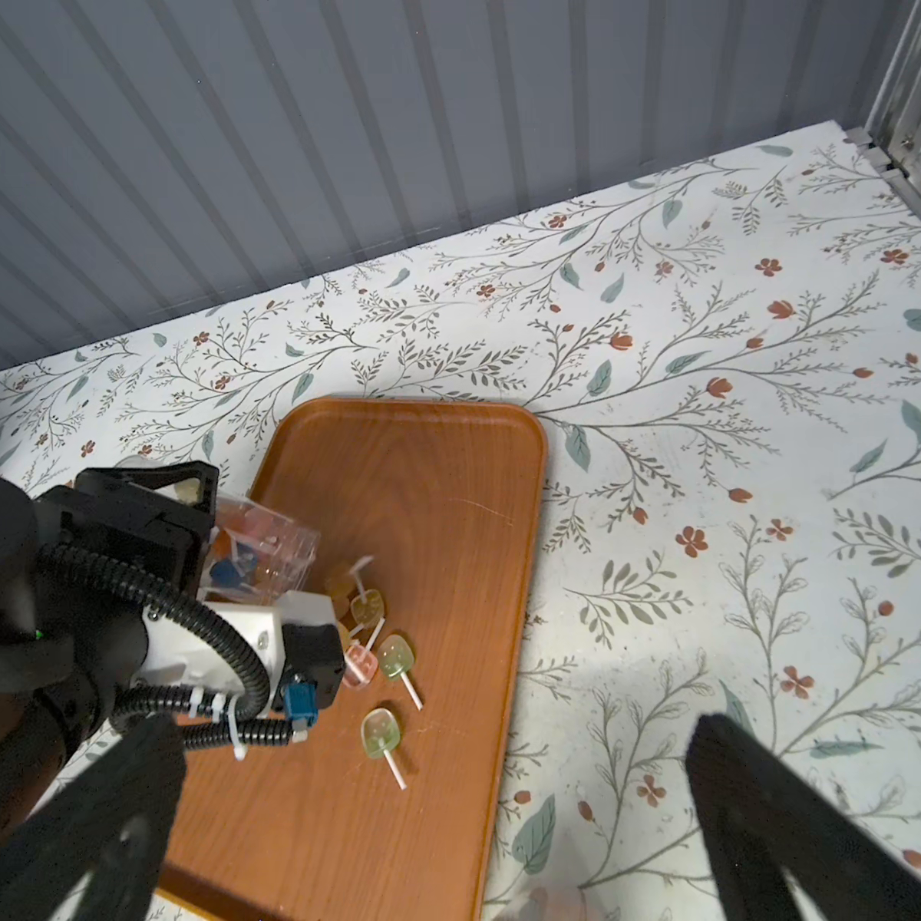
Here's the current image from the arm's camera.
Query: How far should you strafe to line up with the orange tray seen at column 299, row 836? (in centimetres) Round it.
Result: 8 centimetres left
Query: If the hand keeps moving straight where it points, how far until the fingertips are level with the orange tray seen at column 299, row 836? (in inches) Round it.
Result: 4 inches
